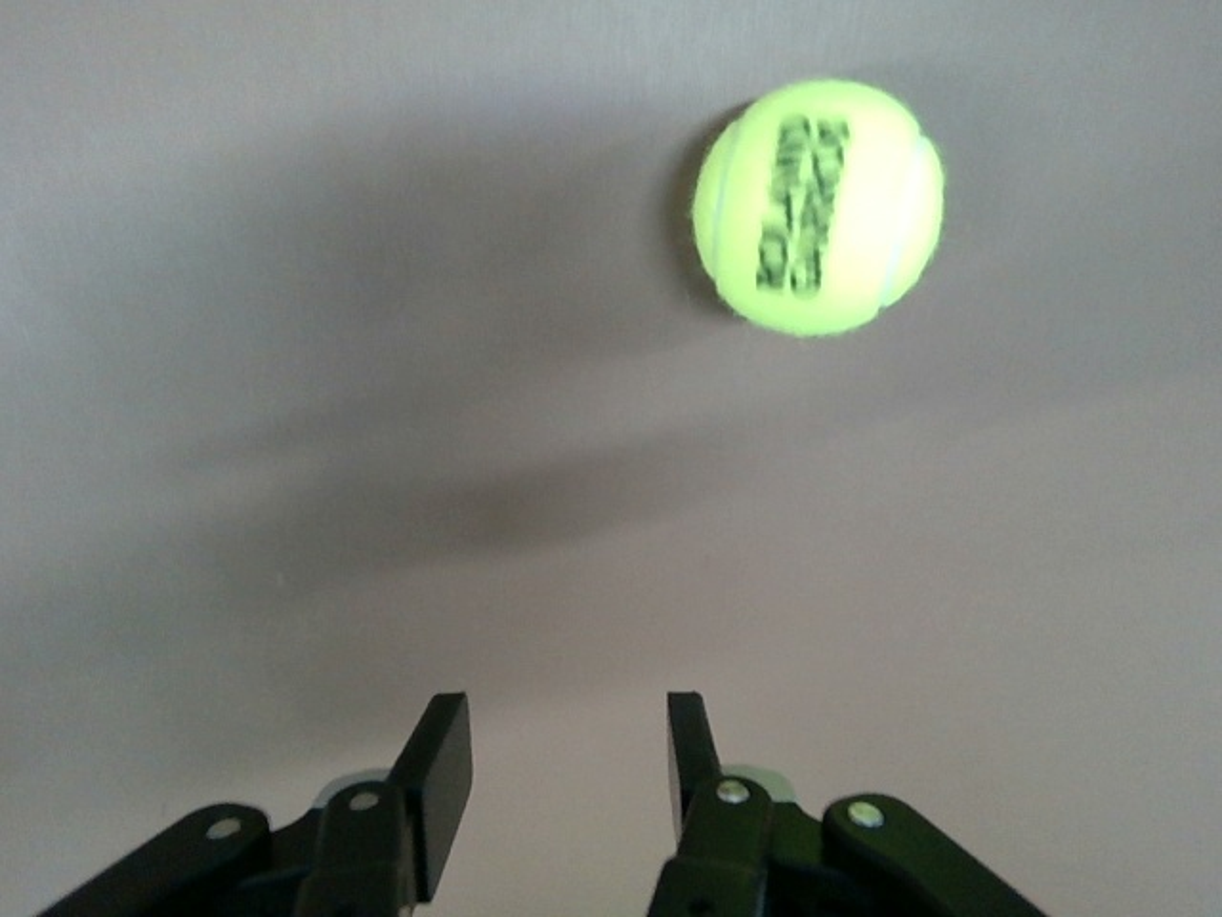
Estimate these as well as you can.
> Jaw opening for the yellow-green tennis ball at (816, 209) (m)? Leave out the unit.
0.063
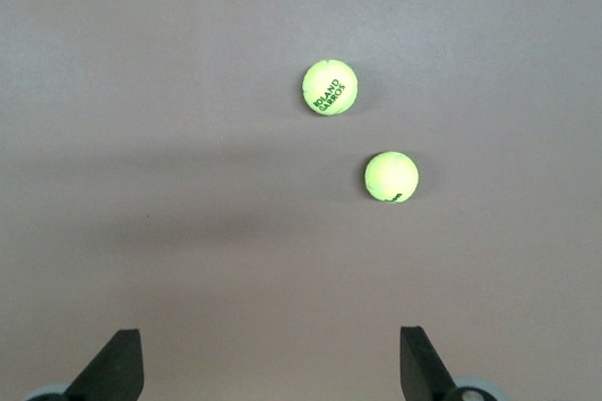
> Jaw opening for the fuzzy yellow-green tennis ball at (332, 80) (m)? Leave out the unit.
0.067
